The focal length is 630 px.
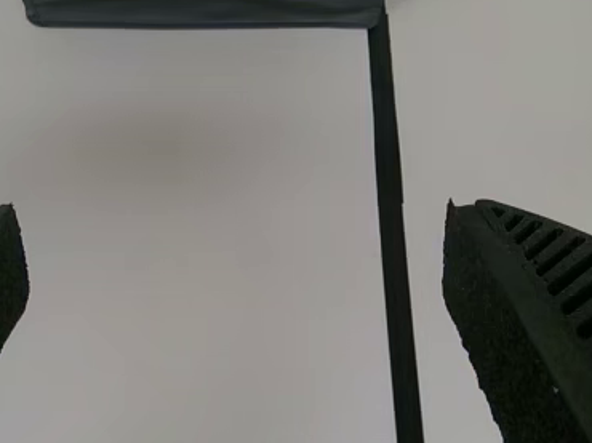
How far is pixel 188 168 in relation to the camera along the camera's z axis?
47.2 centimetres

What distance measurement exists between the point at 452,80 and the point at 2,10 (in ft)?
1.258

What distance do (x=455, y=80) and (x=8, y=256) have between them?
463 millimetres

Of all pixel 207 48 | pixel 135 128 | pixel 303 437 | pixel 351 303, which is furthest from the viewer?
pixel 207 48

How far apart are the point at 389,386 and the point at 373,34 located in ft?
0.943

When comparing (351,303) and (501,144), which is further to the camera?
(501,144)

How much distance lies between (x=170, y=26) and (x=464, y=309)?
462 mm

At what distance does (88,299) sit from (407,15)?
351mm

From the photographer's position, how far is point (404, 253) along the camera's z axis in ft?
1.509

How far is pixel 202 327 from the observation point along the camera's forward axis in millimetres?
431

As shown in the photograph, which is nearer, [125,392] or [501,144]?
[125,392]

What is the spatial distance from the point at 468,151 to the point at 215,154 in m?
0.197

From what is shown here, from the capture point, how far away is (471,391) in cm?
42.8

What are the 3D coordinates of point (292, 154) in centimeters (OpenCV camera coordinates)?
(-0.3, -5.2, 48.2)

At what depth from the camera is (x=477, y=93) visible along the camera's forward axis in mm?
514

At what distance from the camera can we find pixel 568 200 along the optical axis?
1.589 feet

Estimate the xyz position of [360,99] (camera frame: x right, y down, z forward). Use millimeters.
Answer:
(52, -98, 504)

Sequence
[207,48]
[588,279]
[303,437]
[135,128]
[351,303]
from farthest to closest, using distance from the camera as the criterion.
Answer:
[207,48], [135,128], [351,303], [303,437], [588,279]

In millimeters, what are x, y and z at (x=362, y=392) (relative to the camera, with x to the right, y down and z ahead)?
(43, 112, 423)

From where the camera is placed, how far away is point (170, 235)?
45.2cm

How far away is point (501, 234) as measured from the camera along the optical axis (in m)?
0.104

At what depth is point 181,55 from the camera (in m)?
0.508

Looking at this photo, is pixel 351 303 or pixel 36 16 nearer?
pixel 351 303
